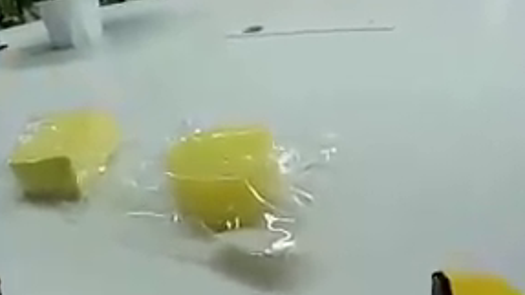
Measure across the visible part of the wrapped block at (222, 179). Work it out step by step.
Physical size ≈ 7.9 cm
Endpoints: (168, 187), (283, 171)
Size in pixels = √((283 - 168)² + (187 - 171)²) = 116 px
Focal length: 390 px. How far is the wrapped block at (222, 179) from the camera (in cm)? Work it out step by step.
Distance from the camera = focal length × physical size / size in pixels = 390 × 7.9 / 116 = 26.6 cm
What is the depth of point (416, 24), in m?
0.572
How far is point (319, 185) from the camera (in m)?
0.276
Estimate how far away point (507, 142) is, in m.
0.261
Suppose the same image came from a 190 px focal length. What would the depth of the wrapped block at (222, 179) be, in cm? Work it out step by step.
Distance from the camera = focal length × physical size / size in pixels = 190 × 7.9 / 116 = 12.9 cm
